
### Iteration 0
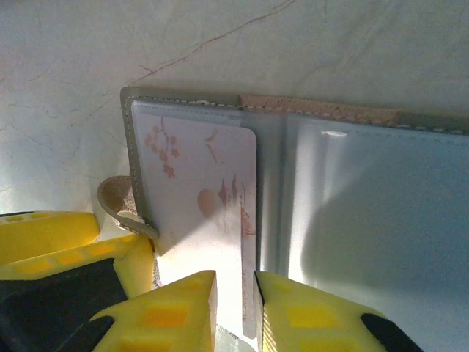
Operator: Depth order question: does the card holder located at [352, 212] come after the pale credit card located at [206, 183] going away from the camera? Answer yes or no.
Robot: no
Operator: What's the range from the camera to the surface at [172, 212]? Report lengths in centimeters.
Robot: about 12 centimetres
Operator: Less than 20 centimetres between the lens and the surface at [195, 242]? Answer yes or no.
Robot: yes

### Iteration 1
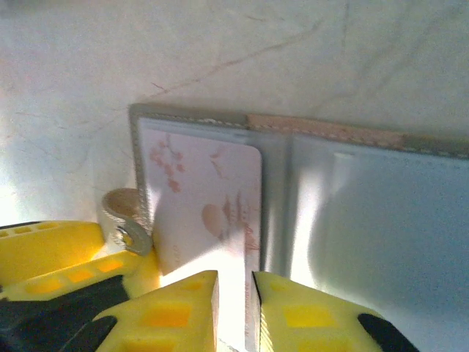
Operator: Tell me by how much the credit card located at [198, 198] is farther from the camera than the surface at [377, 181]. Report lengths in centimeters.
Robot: about 4 centimetres
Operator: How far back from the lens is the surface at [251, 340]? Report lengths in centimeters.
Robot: about 12 centimetres
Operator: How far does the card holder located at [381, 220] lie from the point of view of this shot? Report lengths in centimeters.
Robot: about 8 centimetres
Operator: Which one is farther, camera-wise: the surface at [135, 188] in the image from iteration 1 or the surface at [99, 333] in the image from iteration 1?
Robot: the surface at [135, 188] in the image from iteration 1
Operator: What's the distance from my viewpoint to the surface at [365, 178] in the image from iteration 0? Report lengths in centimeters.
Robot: about 8 centimetres
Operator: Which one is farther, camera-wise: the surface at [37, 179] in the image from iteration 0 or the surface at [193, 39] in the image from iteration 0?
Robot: the surface at [37, 179] in the image from iteration 0
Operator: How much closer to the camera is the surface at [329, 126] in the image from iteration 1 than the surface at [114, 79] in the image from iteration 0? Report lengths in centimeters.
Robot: 4 centimetres
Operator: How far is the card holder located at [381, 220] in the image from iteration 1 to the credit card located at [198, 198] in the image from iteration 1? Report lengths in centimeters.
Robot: about 6 centimetres
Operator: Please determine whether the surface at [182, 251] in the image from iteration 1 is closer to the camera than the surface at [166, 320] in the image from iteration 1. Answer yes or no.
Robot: no
